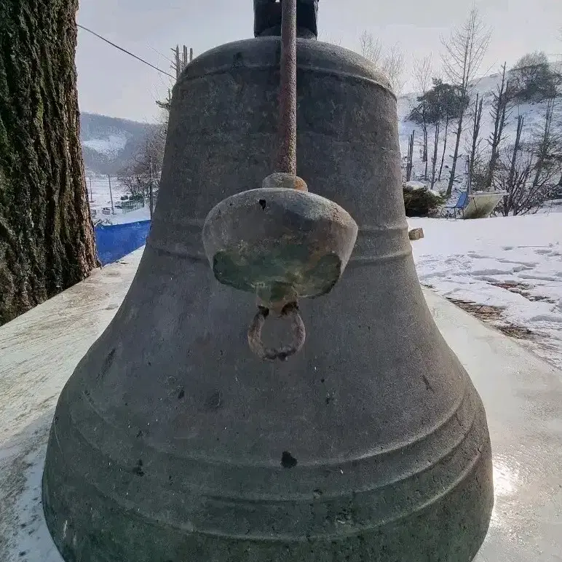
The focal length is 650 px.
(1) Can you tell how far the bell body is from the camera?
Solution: 98.4 cm
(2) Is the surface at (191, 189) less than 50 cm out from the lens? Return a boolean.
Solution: false
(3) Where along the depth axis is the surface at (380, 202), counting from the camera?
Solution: 100.5 cm
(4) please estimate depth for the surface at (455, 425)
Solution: 100.3 cm
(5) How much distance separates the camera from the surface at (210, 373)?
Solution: 99.0 cm
